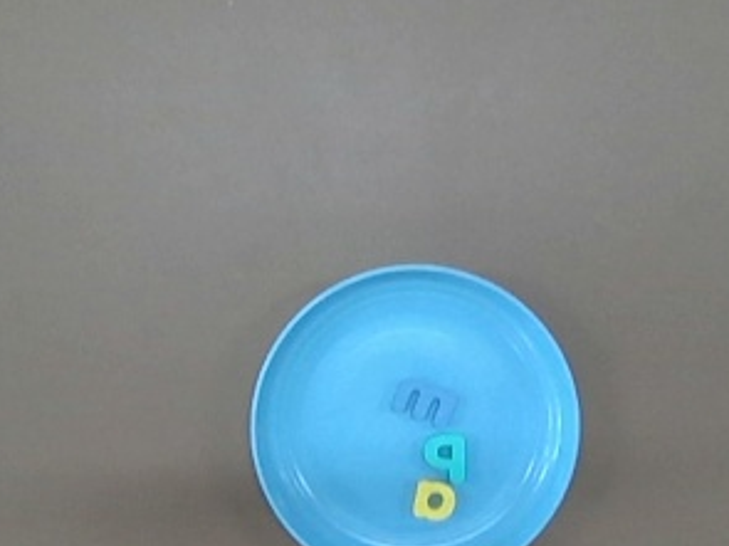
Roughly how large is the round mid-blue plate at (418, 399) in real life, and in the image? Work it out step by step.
True span ≈ 19.7 cm
Edge pixels: (300, 542), (530, 311)
Span in pixels = √((530 − 300)² + (542 − 311)²) = 326 px
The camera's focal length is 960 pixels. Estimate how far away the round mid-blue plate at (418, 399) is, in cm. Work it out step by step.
Depth = focal length × true span / span in pixels = 960 × 19.7 / 326 = 58.0 cm
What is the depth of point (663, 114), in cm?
58.0
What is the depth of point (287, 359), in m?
0.579
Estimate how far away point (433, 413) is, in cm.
59.2
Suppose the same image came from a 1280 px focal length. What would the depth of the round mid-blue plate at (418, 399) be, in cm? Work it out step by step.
Depth = focal length × true span / span in pixels = 1280 × 19.7 / 326 = 77.3 cm
